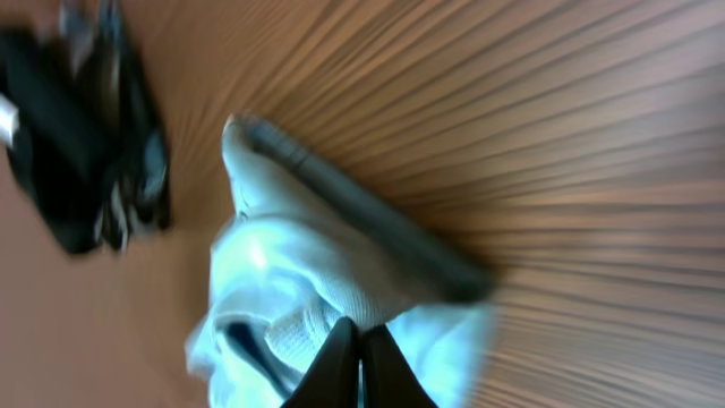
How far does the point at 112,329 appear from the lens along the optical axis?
2.652 ft

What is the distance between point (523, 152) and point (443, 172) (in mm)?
37

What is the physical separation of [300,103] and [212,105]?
0.128 metres

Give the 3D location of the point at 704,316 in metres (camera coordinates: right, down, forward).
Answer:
(0.107, 0.035, 0.113)

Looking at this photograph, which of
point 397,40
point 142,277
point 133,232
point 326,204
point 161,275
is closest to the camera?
point 397,40

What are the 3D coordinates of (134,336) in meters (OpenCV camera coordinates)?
(-0.513, 0.305, 0.830)

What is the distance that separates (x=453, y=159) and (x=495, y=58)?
4.4cm

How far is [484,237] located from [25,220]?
907mm

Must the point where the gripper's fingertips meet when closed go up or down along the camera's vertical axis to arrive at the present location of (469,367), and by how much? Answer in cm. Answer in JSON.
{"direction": "down", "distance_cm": 4.6}

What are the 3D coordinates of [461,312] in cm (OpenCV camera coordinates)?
(4.9, 5.2, 17.4)

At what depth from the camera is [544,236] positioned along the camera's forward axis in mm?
142

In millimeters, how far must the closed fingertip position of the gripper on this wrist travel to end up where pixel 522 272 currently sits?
89

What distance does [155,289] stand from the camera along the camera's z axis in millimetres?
595

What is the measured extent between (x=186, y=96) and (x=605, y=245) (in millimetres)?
361

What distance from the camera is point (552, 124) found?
5.21 inches

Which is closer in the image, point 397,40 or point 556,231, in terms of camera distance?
point 556,231

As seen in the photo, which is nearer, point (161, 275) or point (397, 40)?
point (397, 40)

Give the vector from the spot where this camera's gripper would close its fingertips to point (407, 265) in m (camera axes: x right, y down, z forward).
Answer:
(0.024, -0.003, 0.089)

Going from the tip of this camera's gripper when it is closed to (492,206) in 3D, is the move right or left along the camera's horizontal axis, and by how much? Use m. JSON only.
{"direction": "right", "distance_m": 0.056}

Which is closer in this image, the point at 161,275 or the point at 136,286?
the point at 161,275

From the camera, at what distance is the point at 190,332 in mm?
503

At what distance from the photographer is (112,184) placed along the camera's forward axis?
15.85 inches

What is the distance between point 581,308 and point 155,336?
2.420 feet

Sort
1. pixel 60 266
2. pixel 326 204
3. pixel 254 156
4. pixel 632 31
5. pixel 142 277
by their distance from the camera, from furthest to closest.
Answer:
pixel 60 266, pixel 142 277, pixel 254 156, pixel 326 204, pixel 632 31

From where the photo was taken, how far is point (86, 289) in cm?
78.2

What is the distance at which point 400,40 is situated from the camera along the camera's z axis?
0.559 feet

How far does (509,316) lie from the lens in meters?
0.160
